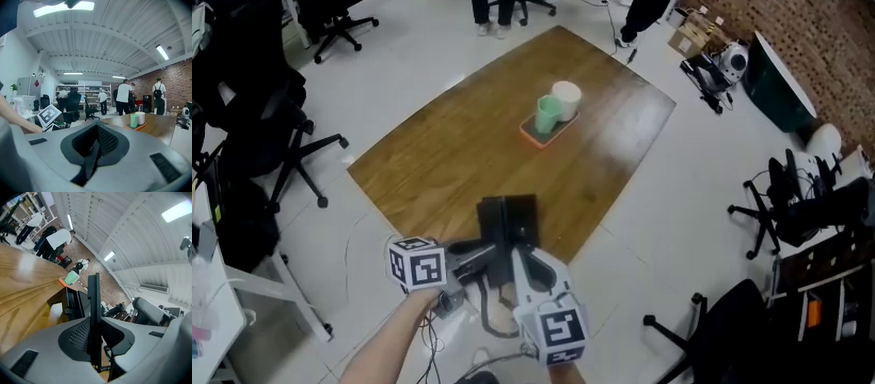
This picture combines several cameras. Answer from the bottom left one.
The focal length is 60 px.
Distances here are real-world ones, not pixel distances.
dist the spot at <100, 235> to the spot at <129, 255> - 1.76 metres
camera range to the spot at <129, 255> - 2.02 metres
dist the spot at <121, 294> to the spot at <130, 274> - 2.13 metres
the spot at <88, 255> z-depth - 3.68 metres
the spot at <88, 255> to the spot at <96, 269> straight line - 1.23 metres
